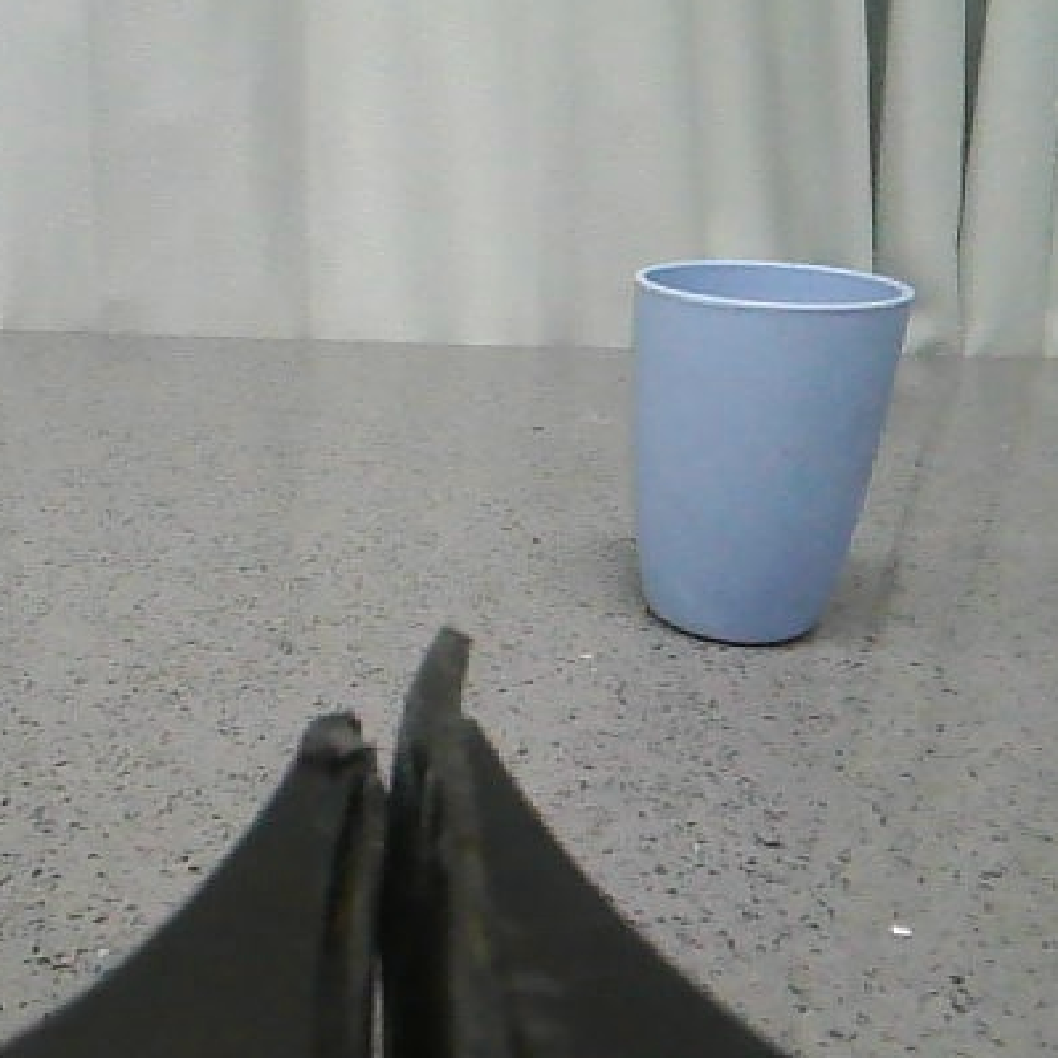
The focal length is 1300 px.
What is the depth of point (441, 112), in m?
0.74
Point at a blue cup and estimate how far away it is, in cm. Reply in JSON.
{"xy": [764, 449], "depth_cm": 36.3}
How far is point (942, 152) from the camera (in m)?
0.76
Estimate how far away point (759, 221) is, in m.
0.77
